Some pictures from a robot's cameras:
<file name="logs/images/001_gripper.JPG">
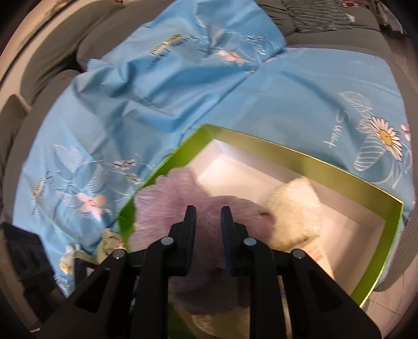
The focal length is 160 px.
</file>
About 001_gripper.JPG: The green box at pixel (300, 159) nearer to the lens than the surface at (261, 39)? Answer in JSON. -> {"estimate": true}
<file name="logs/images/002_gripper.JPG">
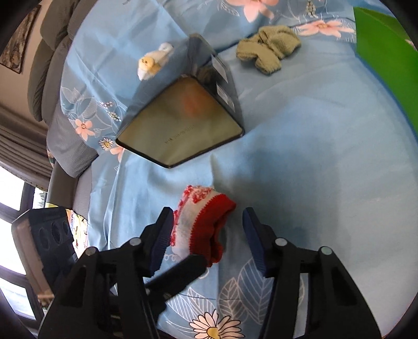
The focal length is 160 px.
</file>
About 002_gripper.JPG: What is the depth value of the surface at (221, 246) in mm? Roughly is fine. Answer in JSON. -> {"estimate_mm": 125}
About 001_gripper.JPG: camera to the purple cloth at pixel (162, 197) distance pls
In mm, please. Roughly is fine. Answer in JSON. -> {"estimate_mm": 137}
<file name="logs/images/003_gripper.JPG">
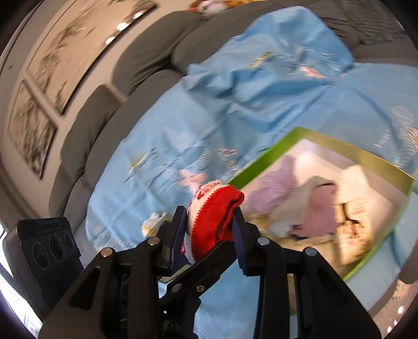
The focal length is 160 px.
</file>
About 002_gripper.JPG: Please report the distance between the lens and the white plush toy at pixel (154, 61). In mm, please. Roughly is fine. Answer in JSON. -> {"estimate_mm": 203}
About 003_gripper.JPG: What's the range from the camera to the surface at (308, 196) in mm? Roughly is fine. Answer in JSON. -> {"estimate_mm": 180}
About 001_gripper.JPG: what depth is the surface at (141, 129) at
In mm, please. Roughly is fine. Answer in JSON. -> {"estimate_mm": 363}
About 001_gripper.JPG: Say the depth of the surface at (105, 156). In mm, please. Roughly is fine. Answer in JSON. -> {"estimate_mm": 300}
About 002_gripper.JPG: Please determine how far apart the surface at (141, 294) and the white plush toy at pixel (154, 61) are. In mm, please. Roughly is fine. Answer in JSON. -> {"estimate_mm": 281}
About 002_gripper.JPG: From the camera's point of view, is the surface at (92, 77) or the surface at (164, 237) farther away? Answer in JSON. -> {"estimate": "surface at (92, 77)"}
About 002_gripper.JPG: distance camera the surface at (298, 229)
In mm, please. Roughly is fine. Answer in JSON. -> {"estimate_mm": 102}
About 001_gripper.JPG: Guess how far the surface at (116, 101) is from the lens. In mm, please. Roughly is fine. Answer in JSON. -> {"estimate_mm": 318}
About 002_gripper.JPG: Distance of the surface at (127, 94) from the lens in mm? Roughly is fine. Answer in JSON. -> {"estimate_mm": 345}
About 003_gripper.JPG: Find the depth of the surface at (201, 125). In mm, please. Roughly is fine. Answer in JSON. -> {"estimate_mm": 433}
